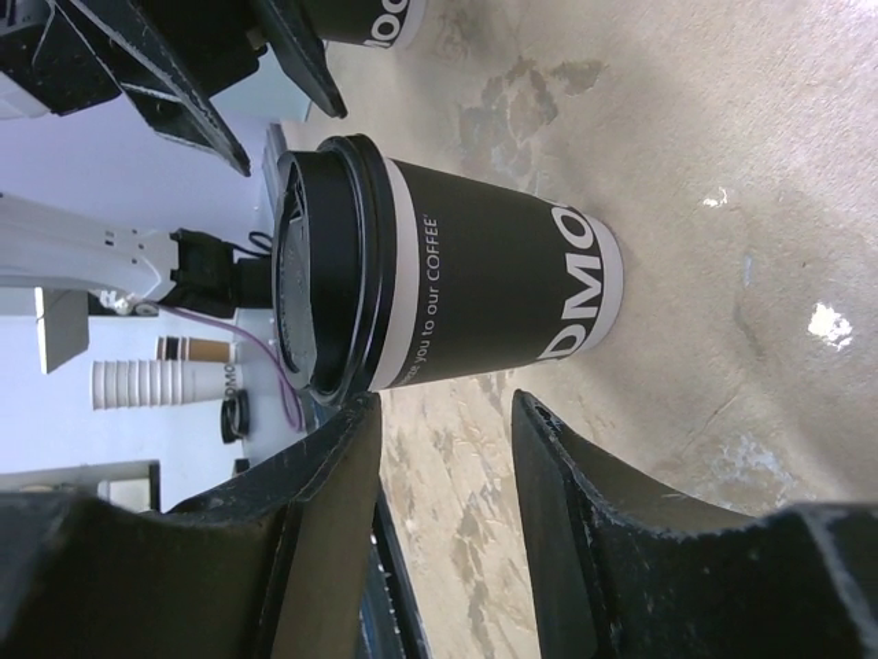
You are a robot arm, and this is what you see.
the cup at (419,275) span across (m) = 0.068
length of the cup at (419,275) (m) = 0.127
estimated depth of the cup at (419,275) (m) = 0.153
